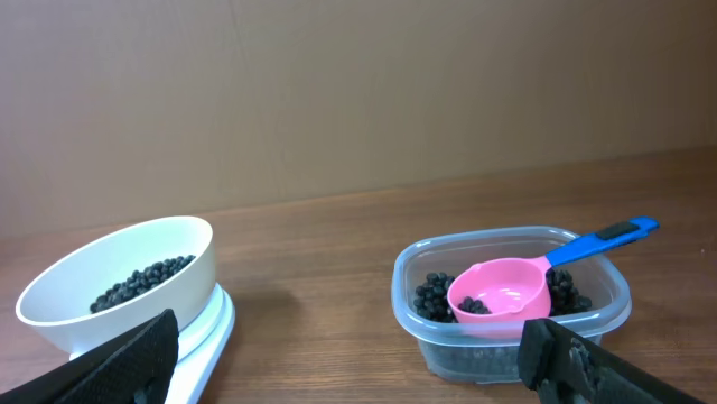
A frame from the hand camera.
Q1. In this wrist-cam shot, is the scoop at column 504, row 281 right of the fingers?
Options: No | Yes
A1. Yes

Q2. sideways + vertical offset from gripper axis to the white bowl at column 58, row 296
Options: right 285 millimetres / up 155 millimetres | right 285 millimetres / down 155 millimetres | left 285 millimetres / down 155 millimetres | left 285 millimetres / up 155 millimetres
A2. left 285 millimetres / down 155 millimetres

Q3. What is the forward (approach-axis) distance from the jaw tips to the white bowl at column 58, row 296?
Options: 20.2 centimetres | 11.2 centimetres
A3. 20.2 centimetres

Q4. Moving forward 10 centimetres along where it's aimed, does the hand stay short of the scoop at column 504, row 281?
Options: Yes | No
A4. Yes

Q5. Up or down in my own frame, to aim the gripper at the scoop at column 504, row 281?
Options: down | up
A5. down

